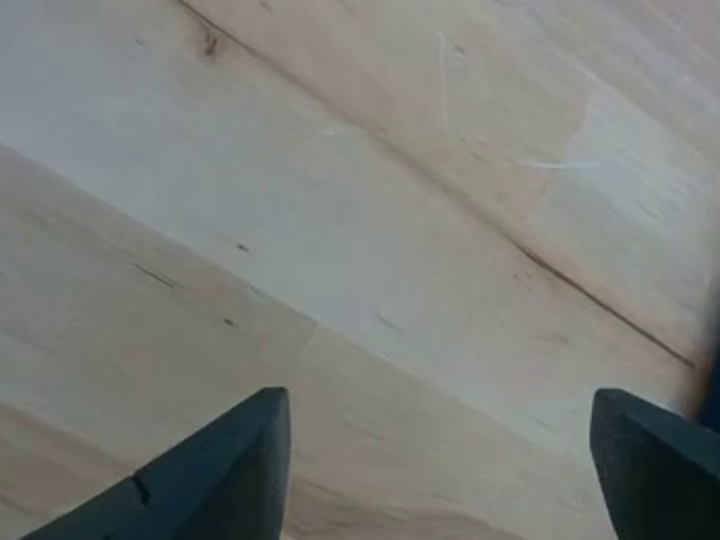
Where along the depth axis is the point at column 652, row 334, counting from the camera? About 168 mm
How far is the point at column 468, row 224 from where the picture was taken? About 159 mm
Order the point at column 634, row 472 and the point at column 619, row 330 by distance to the camera: which is closest? The point at column 634, row 472
I want to know how far the point at column 619, row 330 is from the point at column 609, row 199. About 33 mm
Need depth of the point at column 609, row 199 from the camera. About 168 mm
In this picture, how far from the camera is the point at column 679, row 274? About 171 mm
distance camera the point at column 683, row 400 About 169 mm
Distance of the point at column 679, row 274 relative to the point at column 683, row 400? About 33 mm
